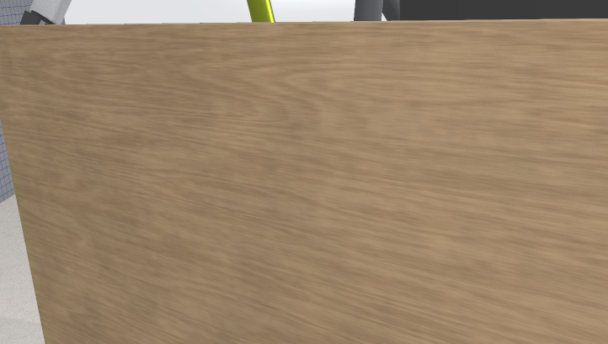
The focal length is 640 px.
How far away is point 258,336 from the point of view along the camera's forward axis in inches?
25.73

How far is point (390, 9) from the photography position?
1.108 m

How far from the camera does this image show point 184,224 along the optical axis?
0.684m

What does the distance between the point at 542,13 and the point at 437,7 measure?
0.460 ft

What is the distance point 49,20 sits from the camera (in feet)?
3.815

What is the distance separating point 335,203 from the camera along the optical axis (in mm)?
542

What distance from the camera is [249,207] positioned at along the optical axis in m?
0.612

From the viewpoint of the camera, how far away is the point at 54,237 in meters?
0.877

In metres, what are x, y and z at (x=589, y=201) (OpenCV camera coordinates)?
(0.183, 0.019, 0.407)

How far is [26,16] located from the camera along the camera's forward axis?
109.8 centimetres

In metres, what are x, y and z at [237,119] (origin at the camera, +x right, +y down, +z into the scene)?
(-0.061, -0.049, 0.591)

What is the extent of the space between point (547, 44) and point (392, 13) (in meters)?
0.758

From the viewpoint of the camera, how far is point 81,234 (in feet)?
2.718

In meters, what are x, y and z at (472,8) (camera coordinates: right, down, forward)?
(0.195, -0.189, 0.737)

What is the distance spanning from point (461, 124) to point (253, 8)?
0.779 m
